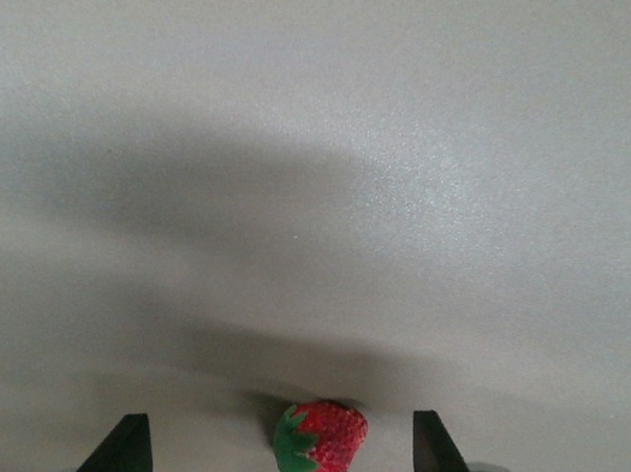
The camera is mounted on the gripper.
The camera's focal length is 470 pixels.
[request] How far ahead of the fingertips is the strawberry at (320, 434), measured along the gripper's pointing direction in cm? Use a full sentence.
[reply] Along the gripper's pointing direction, the strawberry at (320, 434) lies ahead of the fingertips by 1.0 cm.
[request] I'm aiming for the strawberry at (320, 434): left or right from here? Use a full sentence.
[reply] The strawberry at (320, 434) lies to the gripper's right.
